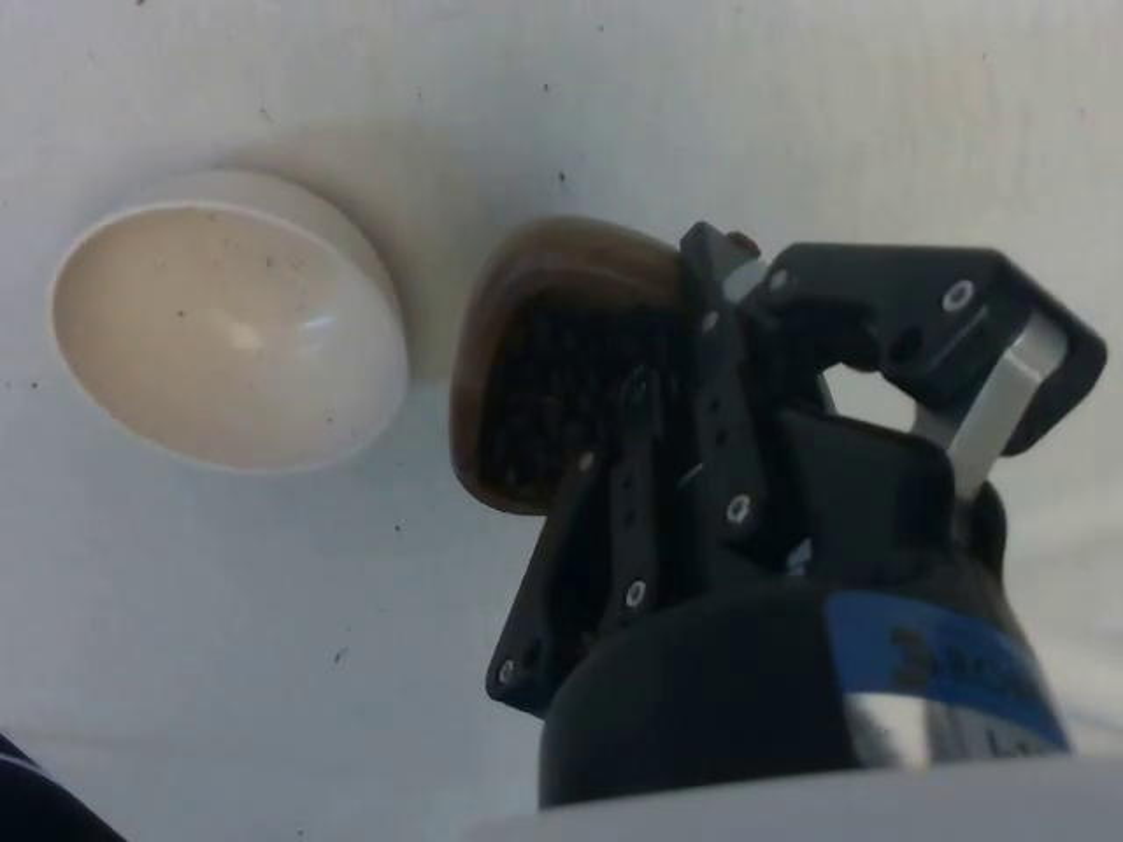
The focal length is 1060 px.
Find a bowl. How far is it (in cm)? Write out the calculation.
Location: (225, 320)
Edge pixels: (113, 418), (366, 238)
Size in pixels = √((366 - 113)² + (418 - 238)²) = 310 px
True size ≈ 11.6 cm
Distance from the camera = focal length × true size / size in pixels = 1060 × 11.6 / 310 = 39.7 cm
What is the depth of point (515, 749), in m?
0.654
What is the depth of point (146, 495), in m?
0.498
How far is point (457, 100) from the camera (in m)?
0.359
